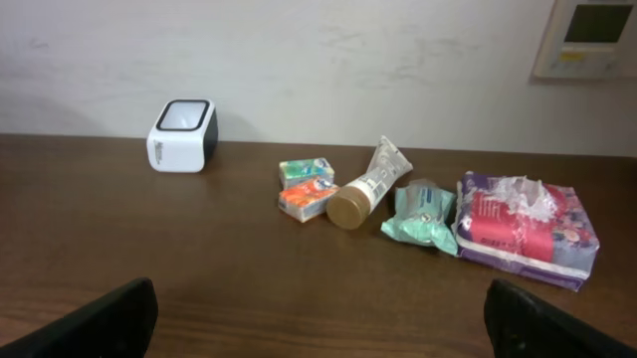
Comparing how far the purple-and-pink pack at (x=526, y=228) and the panel are from the camera, the nearer is the purple-and-pink pack.
In the depth comparison of the orange pack at (x=308, y=199) and the small green pack at (x=305, y=171), the closer one is the orange pack.
The physical width of the white barcode scanner comes out to 4.5 inches.
The teal pouch has a depth from the camera of 14.1 inches.
